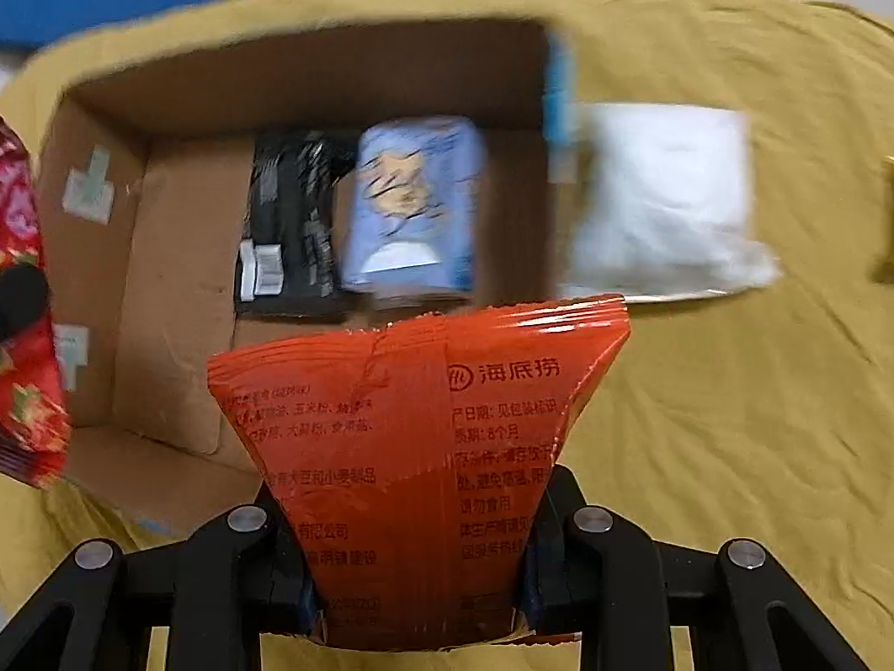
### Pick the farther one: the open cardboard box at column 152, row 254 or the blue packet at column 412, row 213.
open cardboard box

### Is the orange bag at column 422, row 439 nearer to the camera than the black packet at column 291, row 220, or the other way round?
orange bag

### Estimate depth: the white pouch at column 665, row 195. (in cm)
24.0

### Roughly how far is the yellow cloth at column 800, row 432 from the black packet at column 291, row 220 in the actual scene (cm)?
34.6

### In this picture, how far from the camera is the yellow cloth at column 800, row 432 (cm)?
24.1

